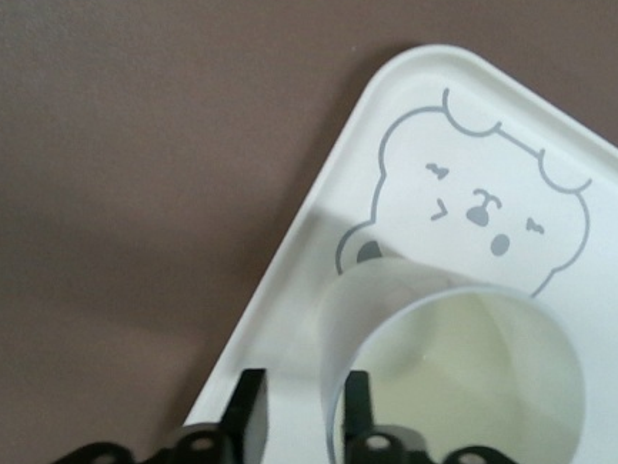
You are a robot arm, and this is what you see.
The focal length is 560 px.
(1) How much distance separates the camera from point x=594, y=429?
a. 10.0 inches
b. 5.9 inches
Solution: a.
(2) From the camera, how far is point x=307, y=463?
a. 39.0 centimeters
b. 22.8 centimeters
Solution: b.
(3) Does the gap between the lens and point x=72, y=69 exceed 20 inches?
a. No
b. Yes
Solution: a.
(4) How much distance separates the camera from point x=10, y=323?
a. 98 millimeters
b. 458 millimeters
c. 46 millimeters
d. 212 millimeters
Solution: d.
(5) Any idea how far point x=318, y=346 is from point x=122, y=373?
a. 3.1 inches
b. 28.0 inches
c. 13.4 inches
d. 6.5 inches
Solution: a.
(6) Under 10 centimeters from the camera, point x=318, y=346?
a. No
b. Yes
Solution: a.
